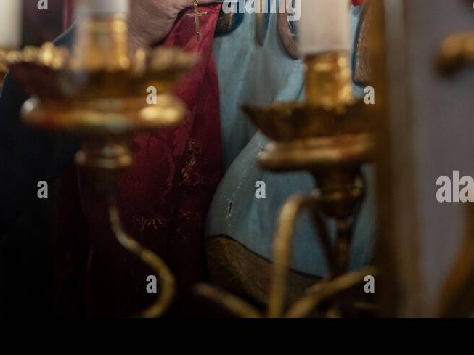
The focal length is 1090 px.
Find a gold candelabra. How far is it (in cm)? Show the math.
Pixel: (106, 109)
Endpoints: (78, 22), (168, 305)
Size in pixels = √((168 - 78)² + (305 - 22)²) = 297 px
Actual size ≈ 13.3 cm
Depth = focal length · actual size / size in pixels = 1090 · 13.3 / 297 = 48.8 cm
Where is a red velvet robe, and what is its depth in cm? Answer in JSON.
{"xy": [186, 147], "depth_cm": 83.7}
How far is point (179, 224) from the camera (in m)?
0.827
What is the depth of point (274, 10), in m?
0.830
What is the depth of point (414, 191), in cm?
48.8
